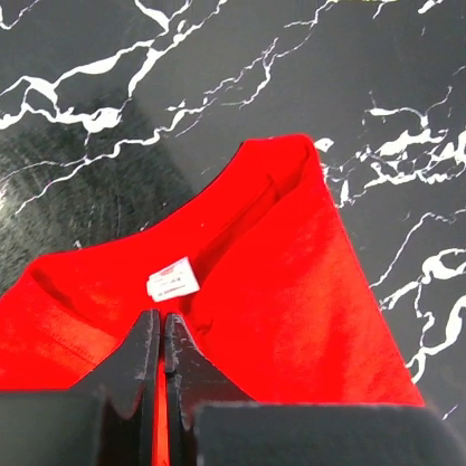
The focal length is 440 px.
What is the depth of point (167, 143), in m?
0.250
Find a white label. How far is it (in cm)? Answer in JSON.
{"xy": [173, 282], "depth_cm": 24.0}
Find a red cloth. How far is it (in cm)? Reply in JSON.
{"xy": [283, 315], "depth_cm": 26.4}
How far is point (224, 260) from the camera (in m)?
0.253
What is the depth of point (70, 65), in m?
0.235
